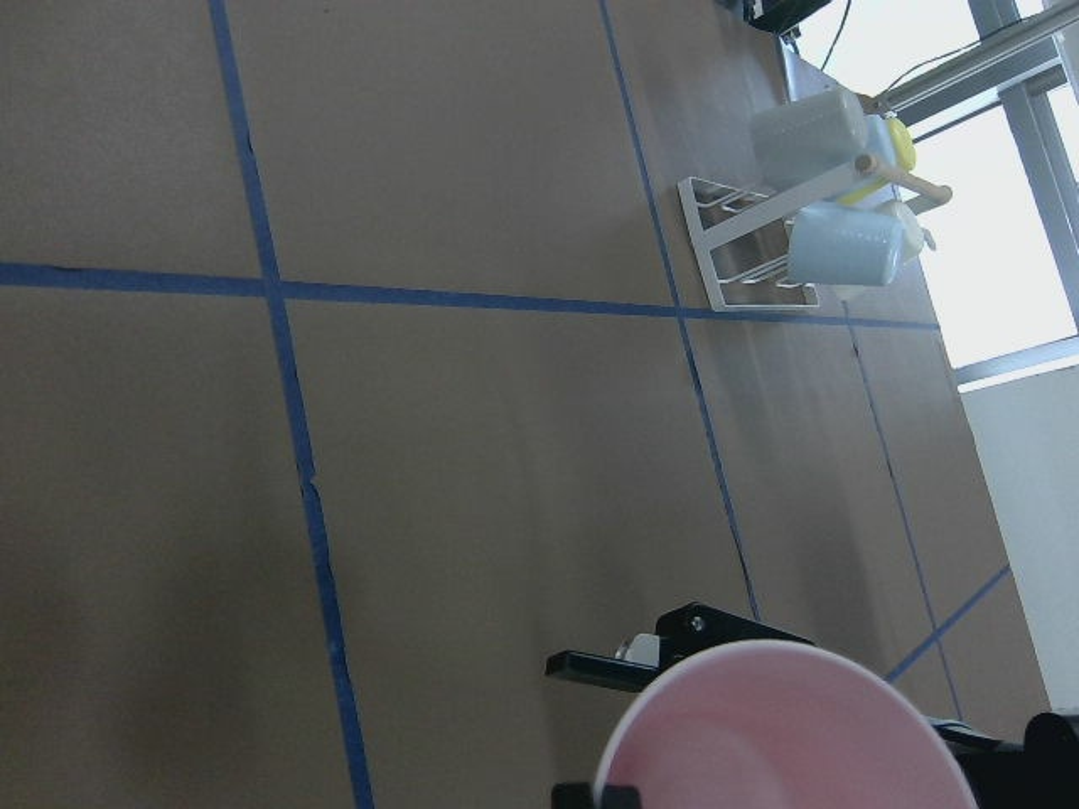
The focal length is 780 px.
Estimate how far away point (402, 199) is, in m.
0.479
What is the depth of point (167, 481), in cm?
33.7
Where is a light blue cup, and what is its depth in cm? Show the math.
Location: (845, 245)
Edge pixels: (790, 241), (901, 248)
Apparent span = sqrt((901 - 790)^2 + (248 - 241)^2) = 111 px
True span ≈ 9.3 cm
Distance from the camera = focal length * true span / apparent span = 780 * 9.3 / 111 = 65.4 cm
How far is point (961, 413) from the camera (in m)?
1.242
